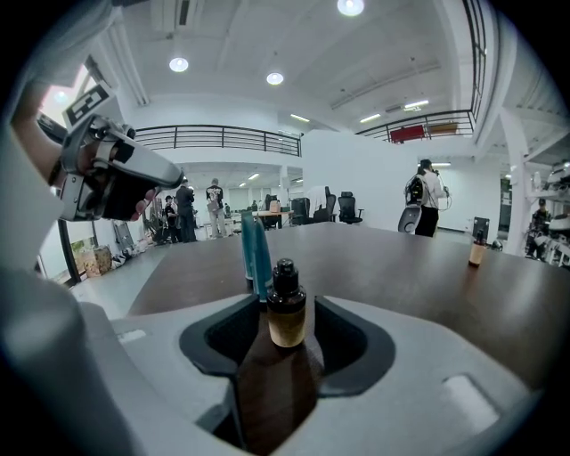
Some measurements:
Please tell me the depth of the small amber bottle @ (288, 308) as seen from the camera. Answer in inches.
3.5 in

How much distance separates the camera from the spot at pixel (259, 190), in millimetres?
7160 mm

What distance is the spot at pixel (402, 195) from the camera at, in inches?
97.5 in

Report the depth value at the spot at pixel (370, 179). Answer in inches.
118.8 in

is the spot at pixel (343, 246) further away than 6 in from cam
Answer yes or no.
yes

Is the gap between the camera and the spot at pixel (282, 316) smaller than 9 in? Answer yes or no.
yes

